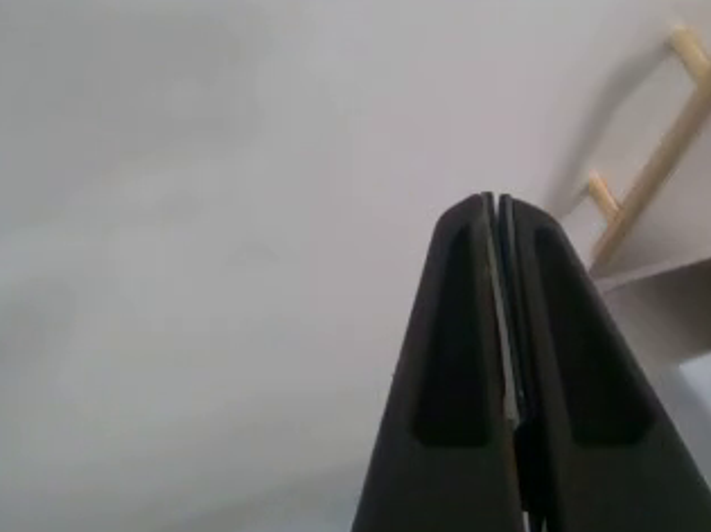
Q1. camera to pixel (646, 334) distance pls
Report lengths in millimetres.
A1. approximately 875mm

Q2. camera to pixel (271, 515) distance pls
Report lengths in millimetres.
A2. approximately 720mm

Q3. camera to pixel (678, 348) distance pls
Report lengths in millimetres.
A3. approximately 877mm

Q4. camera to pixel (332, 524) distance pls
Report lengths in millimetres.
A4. approximately 751mm

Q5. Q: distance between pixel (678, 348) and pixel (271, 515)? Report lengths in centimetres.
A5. approximately 52.3cm

